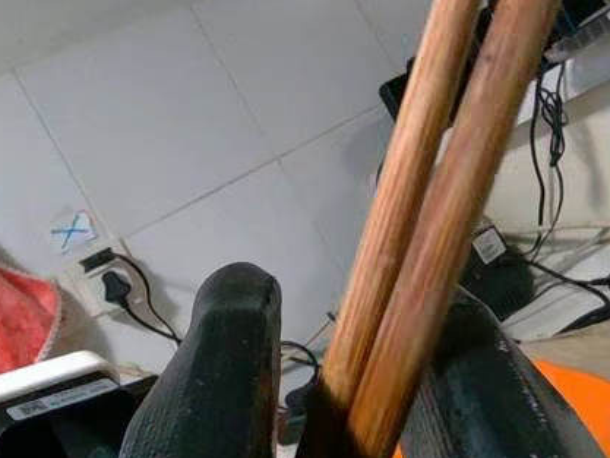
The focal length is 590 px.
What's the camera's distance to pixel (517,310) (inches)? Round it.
29 in
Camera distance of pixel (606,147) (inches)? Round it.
24 in
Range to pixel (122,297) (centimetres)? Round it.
85 cm
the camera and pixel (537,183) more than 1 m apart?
No
